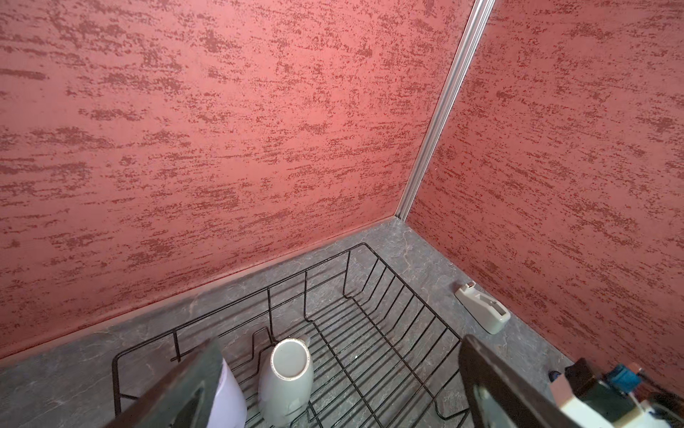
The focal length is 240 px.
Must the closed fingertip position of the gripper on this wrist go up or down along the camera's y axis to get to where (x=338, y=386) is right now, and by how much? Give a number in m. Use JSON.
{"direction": "down", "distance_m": 0.241}

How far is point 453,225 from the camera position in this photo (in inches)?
31.77

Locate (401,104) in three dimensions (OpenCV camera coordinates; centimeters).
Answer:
(16.3, -26.4, 63.0)

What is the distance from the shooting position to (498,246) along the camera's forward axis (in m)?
0.71

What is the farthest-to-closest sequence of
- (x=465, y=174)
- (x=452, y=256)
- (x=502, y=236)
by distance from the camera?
(x=452, y=256) > (x=465, y=174) > (x=502, y=236)

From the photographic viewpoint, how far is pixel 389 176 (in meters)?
0.79

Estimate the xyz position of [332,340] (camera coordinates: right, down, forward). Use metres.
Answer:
(-0.013, 0.234, 0.466)

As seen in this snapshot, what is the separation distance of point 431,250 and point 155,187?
734 millimetres

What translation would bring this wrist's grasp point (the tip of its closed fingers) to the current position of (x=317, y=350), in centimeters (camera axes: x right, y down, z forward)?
(-4.0, 18.9, 34.9)

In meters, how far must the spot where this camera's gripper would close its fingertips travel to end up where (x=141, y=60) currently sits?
0.38

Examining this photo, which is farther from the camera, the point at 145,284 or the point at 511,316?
the point at 511,316

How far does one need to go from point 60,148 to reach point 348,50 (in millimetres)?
446

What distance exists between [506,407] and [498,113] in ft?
2.46

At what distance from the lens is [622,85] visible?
1.552 ft

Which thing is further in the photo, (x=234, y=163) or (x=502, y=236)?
(x=502, y=236)

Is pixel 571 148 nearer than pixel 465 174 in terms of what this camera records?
Yes

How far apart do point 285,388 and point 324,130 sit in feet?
1.42

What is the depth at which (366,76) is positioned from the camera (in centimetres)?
51.2

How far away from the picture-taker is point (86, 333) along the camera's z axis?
420 mm

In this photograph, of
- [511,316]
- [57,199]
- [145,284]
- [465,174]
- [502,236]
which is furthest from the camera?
[465,174]

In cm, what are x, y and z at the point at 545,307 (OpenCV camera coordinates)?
(55.9, 24.1, 64.9)

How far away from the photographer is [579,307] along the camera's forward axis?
23.38 inches

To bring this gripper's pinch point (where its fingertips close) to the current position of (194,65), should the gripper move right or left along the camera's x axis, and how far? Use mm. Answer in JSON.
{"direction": "left", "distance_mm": 197}

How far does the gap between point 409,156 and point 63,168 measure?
0.78 m

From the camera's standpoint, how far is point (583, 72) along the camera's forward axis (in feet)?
1.67

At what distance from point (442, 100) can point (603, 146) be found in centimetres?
37.8

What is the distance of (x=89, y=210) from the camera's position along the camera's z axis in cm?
34.3
